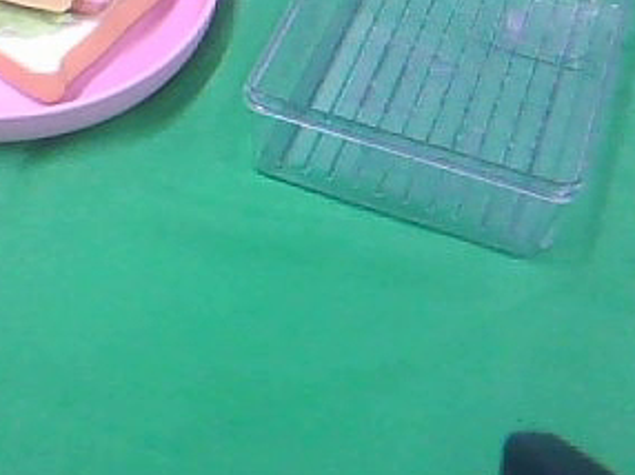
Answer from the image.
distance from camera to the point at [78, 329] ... 16.1 inches
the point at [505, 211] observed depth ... 17.8 inches
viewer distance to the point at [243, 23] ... 20.7 inches
